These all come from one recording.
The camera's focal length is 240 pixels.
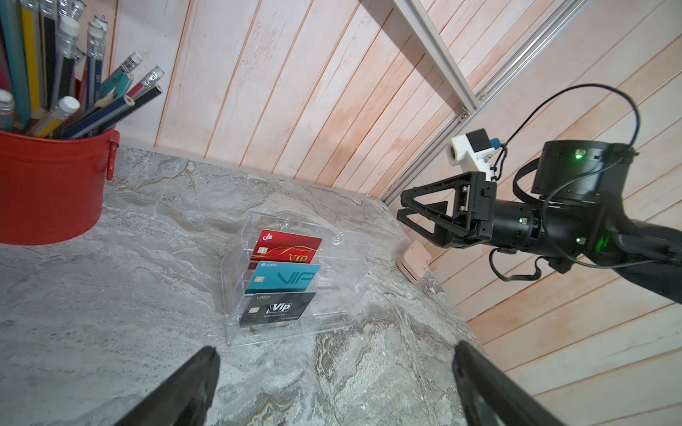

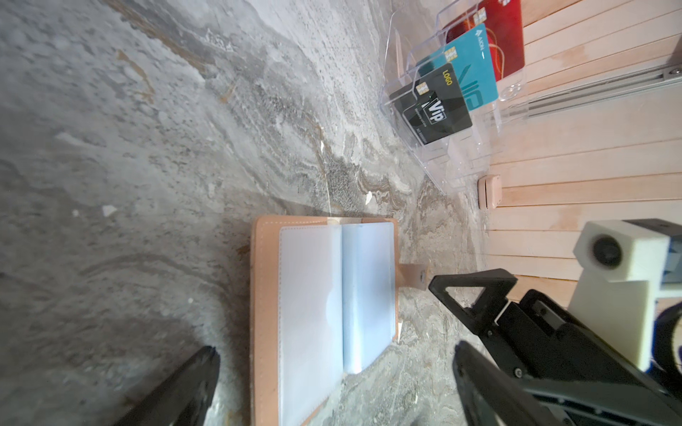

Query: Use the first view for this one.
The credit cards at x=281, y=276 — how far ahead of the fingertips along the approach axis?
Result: 0.16 m
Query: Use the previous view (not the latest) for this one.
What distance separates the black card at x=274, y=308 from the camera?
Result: 0.28 m
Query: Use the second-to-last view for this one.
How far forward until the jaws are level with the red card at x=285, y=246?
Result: 0.18 m
